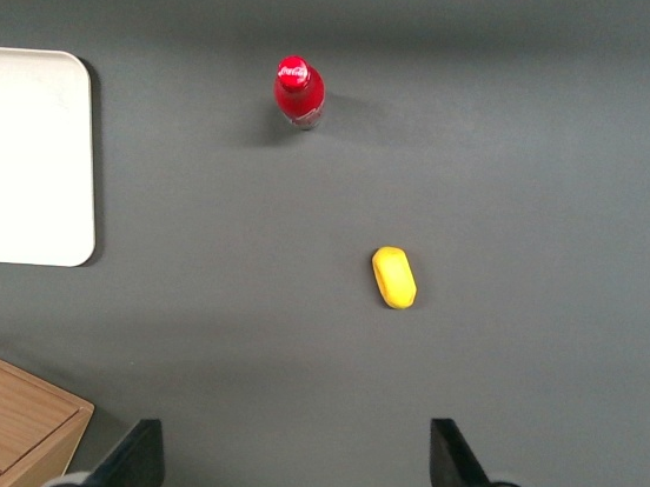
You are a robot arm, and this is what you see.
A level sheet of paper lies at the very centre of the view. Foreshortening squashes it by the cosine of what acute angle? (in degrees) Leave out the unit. 7
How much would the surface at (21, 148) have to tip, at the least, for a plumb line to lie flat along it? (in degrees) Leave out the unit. 90
